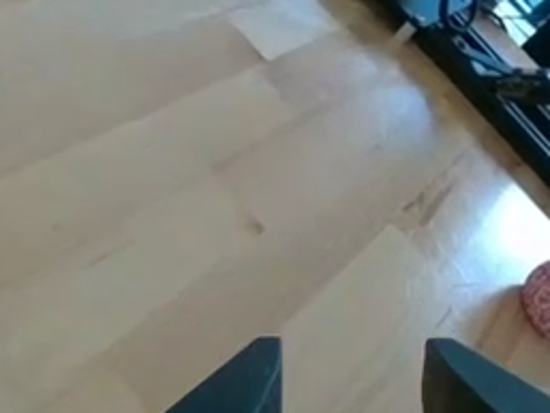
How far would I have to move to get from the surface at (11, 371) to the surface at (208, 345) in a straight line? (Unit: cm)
9.4
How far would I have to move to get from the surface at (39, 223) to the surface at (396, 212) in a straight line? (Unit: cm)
24.7
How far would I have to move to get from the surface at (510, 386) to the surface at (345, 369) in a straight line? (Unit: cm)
29.7
